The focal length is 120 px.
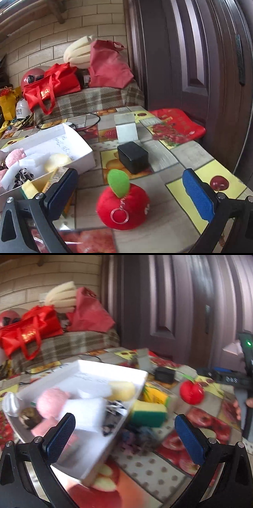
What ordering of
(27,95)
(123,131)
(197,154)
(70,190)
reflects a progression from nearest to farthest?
(70,190) → (197,154) → (123,131) → (27,95)

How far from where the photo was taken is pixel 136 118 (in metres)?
0.464

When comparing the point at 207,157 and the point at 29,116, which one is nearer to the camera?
the point at 207,157

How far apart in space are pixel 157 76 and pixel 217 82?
1.214 feet

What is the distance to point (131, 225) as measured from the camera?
0.333 feet

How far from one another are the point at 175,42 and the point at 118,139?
2.105 ft

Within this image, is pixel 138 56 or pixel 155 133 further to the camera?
pixel 138 56

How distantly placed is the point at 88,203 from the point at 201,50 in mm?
649

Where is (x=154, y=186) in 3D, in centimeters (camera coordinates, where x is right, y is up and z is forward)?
(4.5, -9.7, 18.1)

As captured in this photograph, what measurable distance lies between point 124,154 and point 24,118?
2.764ft

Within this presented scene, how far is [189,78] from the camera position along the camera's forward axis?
1.768ft

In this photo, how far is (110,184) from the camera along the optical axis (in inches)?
5.16

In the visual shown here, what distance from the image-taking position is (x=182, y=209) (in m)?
0.128

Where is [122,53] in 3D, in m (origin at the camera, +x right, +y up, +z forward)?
(-0.037, 0.564, 0.842)

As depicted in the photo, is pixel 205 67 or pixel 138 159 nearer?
pixel 138 159

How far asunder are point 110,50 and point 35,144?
24.29 inches

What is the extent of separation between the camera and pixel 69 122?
1.723ft

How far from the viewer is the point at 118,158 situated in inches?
10.42

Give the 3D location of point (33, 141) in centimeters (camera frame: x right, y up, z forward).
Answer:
(-30.7, -4.5, 32.5)

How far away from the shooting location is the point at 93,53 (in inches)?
22.94

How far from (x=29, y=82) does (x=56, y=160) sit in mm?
734

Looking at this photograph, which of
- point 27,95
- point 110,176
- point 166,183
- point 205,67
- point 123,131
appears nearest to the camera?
point 110,176

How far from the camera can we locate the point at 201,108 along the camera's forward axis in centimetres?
49.9
